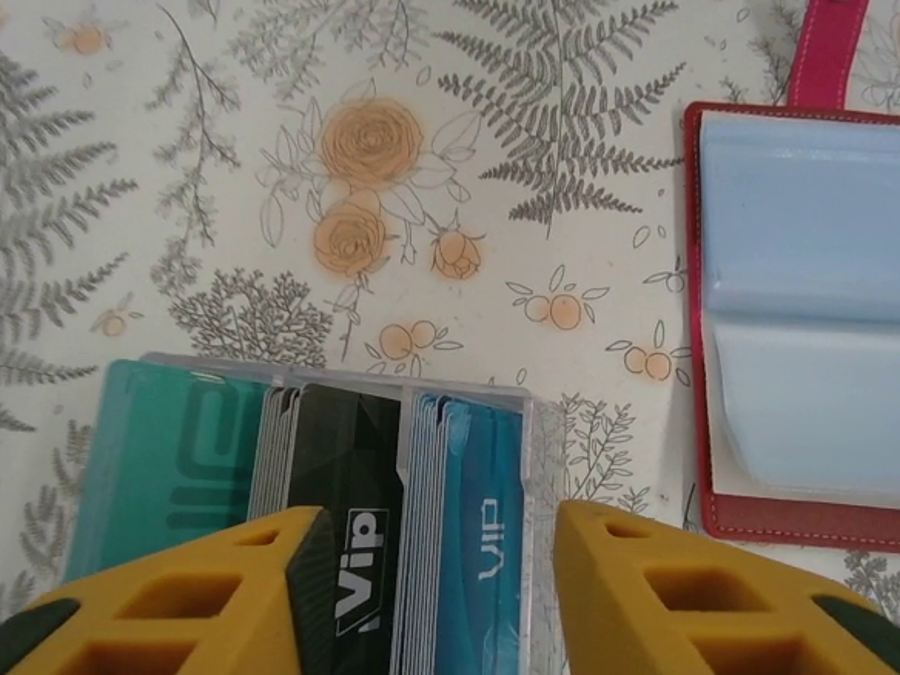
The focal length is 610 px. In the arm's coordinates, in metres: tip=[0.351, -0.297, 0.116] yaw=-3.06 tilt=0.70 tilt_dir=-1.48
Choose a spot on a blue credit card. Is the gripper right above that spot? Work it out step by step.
Blue credit card: pixel (486, 501)
Going straight down, the gripper lands at: (444, 509)
Offset right in the picture ≈ 0.011 m
Offset up in the picture ≈ 0.002 m
Picture right, in the arm's axes = (cos(yaw), sin(yaw)) = (cos(-3.06), sin(-3.06)) = (-0.997, -0.082)
Picture up, in the arm's axes = (-sin(yaw), cos(yaw)) = (0.082, -0.997)
Move = offset right × picture right + offset up × picture up = 0.011 × (-0.997, -0.082) + 0.002 × (0.082, -0.997) = (-0.011, -0.003) m
Goal = tip + move = (0.351, -0.297) + (-0.011, -0.003) = (0.340, -0.300) m
Distance to move = √((-0.011)² + (-0.003)²) = 0.011 m
Lined up (within 0.02 m)? 0.011 < 0.02, so yes
